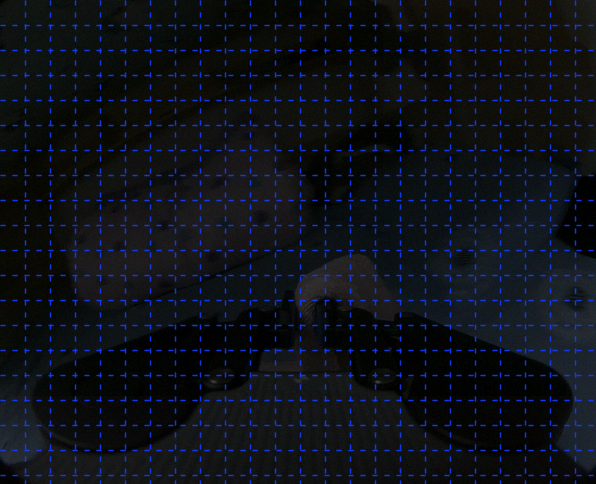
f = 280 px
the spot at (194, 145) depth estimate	121.5cm
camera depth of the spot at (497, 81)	47.2cm
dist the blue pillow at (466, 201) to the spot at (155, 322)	81.5cm
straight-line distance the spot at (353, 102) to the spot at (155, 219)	107.6cm
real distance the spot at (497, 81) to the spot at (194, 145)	125.1cm
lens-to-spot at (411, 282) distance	43.2cm
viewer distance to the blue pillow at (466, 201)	46.7cm
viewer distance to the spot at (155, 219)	75.6cm
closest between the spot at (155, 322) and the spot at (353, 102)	the spot at (155, 322)
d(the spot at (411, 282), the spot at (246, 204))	48.6cm
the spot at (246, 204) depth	74.3cm
